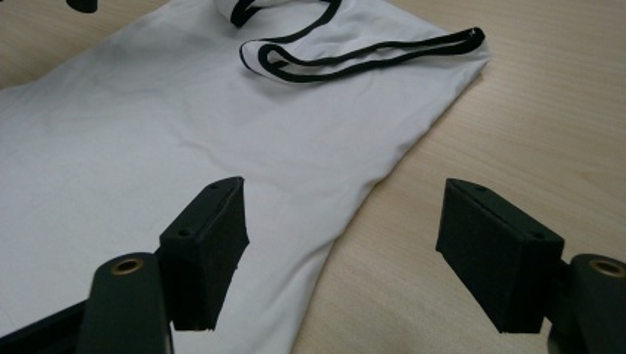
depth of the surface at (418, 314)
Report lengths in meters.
0.145 meters from the camera.
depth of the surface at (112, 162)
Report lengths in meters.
0.220 meters from the camera.
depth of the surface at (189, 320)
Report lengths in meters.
0.071 meters from the camera.
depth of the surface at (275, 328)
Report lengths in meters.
0.143 meters from the camera.
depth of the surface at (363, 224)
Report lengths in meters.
0.175 meters from the camera.
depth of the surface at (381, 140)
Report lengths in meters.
0.208 meters from the camera.
